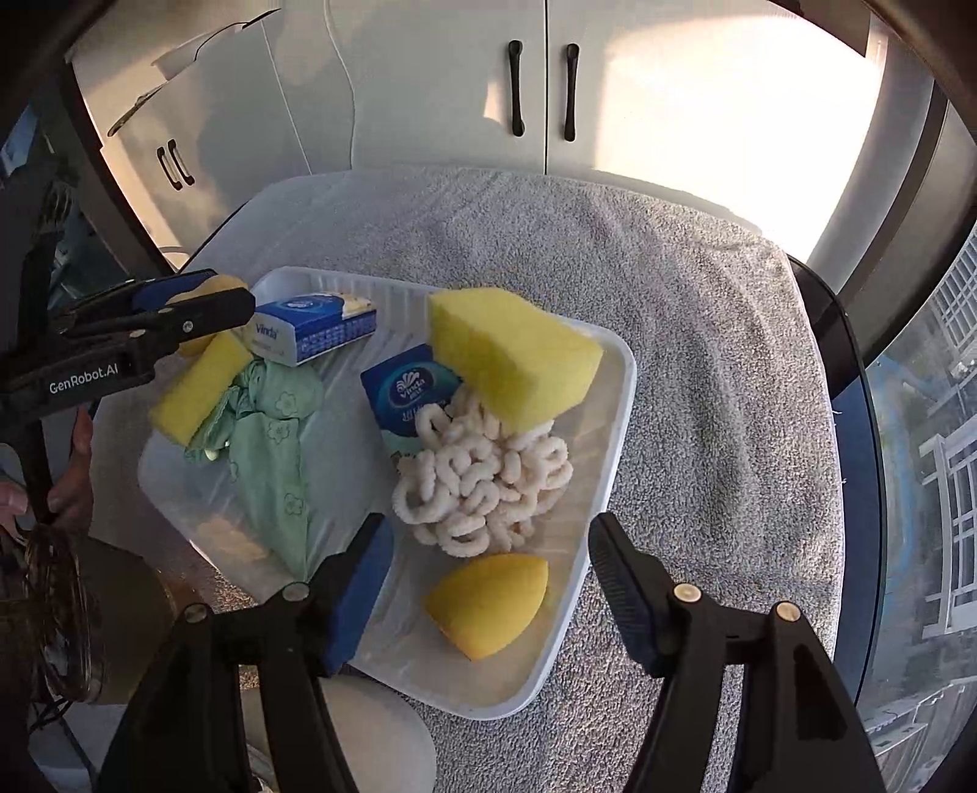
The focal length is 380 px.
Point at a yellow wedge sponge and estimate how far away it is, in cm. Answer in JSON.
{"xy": [530, 367], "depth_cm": 12.3}
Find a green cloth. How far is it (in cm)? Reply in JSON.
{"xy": [256, 425], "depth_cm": 17.0}
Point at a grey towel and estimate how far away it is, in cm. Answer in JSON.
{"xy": [727, 485], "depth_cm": 17.3}
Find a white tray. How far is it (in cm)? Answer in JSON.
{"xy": [351, 474], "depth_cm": 19.1}
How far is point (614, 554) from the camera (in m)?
0.091
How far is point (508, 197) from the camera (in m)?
0.308
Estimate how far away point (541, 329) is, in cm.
13.9
